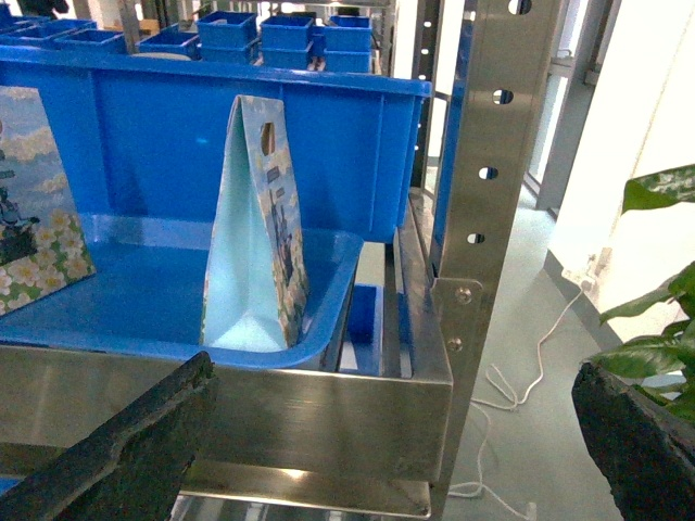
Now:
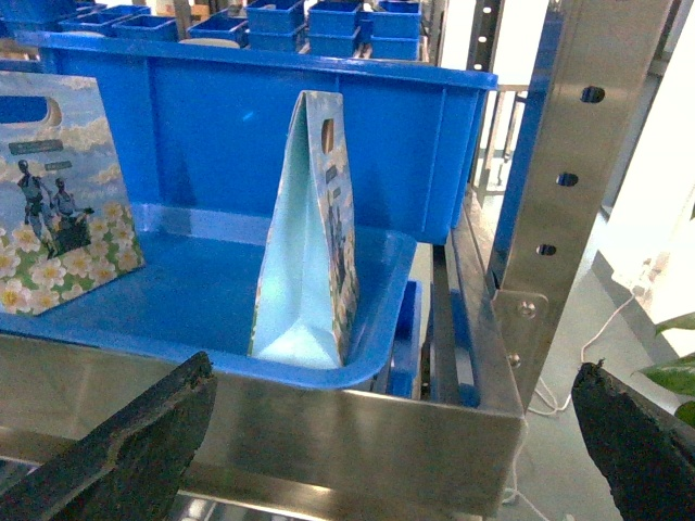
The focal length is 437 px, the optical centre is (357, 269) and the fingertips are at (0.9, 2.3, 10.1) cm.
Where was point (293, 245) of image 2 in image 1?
[238, 241]
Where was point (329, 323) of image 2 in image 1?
[275, 312]
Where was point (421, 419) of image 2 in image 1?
[361, 393]
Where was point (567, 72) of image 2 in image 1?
[479, 78]
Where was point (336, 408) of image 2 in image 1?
[283, 388]
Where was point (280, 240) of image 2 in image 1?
[225, 235]
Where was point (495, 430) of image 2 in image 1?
[428, 397]
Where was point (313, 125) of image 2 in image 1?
[250, 127]
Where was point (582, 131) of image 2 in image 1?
[497, 131]
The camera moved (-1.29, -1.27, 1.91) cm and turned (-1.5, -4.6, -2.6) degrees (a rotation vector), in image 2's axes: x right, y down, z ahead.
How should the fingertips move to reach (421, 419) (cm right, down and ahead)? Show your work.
Match in image 1: (361, 393)
Lens distortion: small
With the camera's turn undone = (361, 393) rotated by (1.5, 4.6, 2.6) degrees = (391, 382)
Parallax in y = 382 - 419 = -37 px
Pixels from centre = 382 - 269 = 113 px
Depth = (focal length * move down - pixels from centre * move ahead) / parallax = (437 * (-1.27) - 113 * 1.91) / (-37) = (-554.99 - 215.83) / (-37) = -770.82 / (-37) = 20.8 cm
Right of the camera = (x - centre x) * depth / focal length = (421 - 357) * 20.8 / 437 = 3.0 cm
Down from the camera = (y - centre y) * depth / focal length = (419 - 269) * 20.8 / 437 = 7.1 cm
Offset = (right, down, depth) - fingertips = (3.0, 7.1, 20.8) - (0.9, 2.3, 10.1) = (2.1, 4.8, 10.7) cm
Is that point where the fingertips would close? no
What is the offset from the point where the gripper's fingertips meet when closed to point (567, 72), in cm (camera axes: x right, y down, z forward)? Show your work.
Match in image 1: (479, 78)
Lens distortion: small
With the camera's turn undone = (479, 78) rotated by (1.5, 4.6, 2.6) degrees = (529, 66)
Parallax in x = 529 - 567 = -38 px
Pixels from centre = 529 - 357 = 172 px
Depth = (focal length * move right - pixels from centre * move ahead) / parallax = (437 * (-1.29) - 172 * 1.91) / (-38) = (-563.73 - 328.52) / (-38) = -892.25 / (-38) = 23.5 cm
Right of the camera: about 11.4 cm
Down from the camera: about -10.7 cm
Offset = (right, down, depth) - fingertips = (11.4, -10.7, 23.5) - (0.9, 2.3, 10.1) = (10.5, -13.0, 13.4) cm
Is that point where the fingertips would close? no
